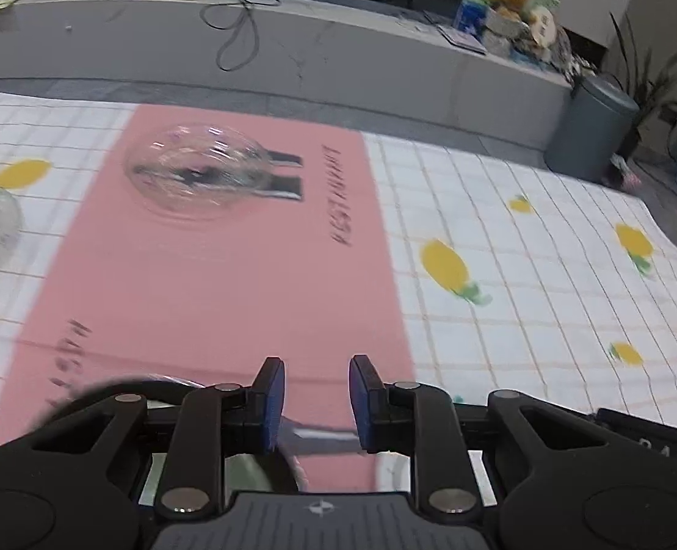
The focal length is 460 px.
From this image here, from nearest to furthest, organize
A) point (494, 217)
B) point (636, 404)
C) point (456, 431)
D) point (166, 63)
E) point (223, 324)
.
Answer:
point (456, 431)
point (223, 324)
point (636, 404)
point (494, 217)
point (166, 63)

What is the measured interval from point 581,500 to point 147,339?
29.1cm

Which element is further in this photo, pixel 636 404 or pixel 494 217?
pixel 494 217

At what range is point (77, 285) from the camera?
0.305 metres

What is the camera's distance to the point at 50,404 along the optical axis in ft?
0.785

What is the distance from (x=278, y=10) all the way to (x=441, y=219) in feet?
3.667

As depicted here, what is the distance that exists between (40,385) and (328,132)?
42.5 cm

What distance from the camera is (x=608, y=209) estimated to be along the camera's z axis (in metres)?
0.595

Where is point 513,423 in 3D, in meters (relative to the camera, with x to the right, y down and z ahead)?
(0.035, 0.030, 0.084)

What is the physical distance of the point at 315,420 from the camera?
0.284 metres

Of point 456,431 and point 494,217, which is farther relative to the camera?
point 494,217

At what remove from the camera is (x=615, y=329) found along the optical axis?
415mm

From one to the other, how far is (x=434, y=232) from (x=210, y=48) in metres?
1.166

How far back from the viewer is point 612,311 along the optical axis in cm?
43.4

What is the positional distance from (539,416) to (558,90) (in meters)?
1.713

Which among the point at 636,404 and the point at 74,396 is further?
the point at 636,404

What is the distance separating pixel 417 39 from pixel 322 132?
101.4cm

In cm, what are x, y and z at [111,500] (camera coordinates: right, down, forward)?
(-3.3, 3.4, 5.6)

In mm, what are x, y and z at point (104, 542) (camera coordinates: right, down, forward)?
(-30, 36, 47)

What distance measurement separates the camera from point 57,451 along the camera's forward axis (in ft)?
0.231

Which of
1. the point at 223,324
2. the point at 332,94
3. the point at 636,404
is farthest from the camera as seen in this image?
the point at 332,94

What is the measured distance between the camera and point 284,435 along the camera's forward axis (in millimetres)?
272

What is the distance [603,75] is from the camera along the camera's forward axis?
1.490 metres
